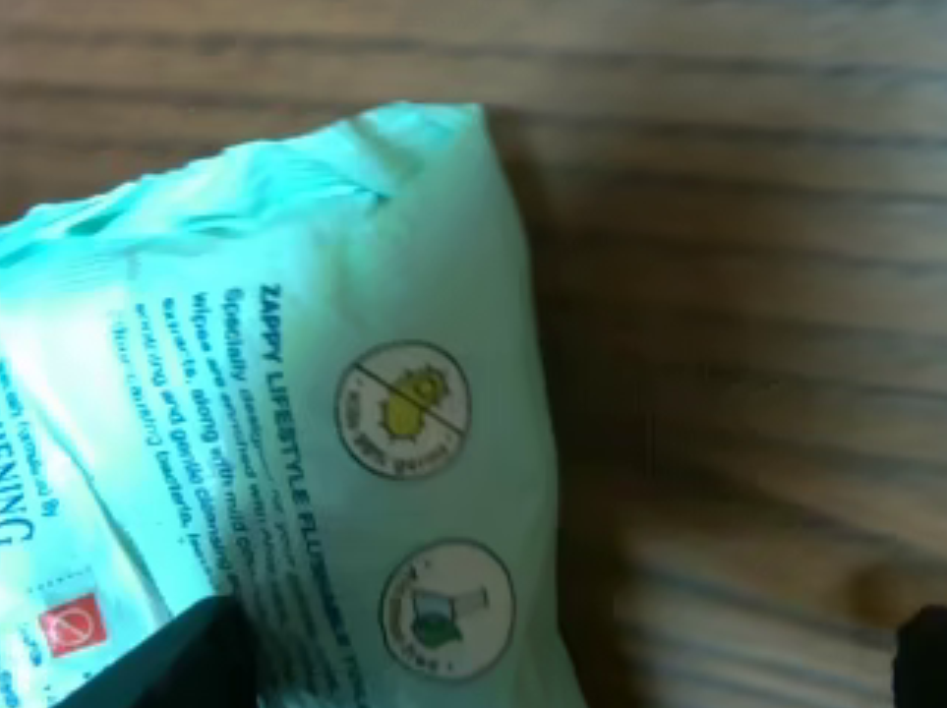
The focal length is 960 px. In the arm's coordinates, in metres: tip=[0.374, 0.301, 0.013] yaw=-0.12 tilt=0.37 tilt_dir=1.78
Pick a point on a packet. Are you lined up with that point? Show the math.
Packet: at (190, 393)
Where the gripper would land: (624, 579)
Offset right in the image ≈ -0.036 m
Offset up in the image ≈ 0.026 m
Image right, in the arm's axes = (cos(yaw), sin(yaw)) = (cos(-0.12), sin(-0.12)) = (0.993, -0.120)
Image up, in the arm's axes = (-sin(yaw), cos(yaw)) = (0.120, 0.993)
Move = offset right × image right + offset up × image up = -0.036 × (0.993, -0.120) + 0.026 × (0.120, 0.993) = (-0.033, 0.030) m
Target = tip + move = (0.374, 0.301) + (-0.033, 0.030) = (0.341, 0.331) m
Distance to move = √((-0.033)² + 0.030²) = 0.045 m
Lined up (within 0.02 m)? 0.045 ≥ 0.02, so no
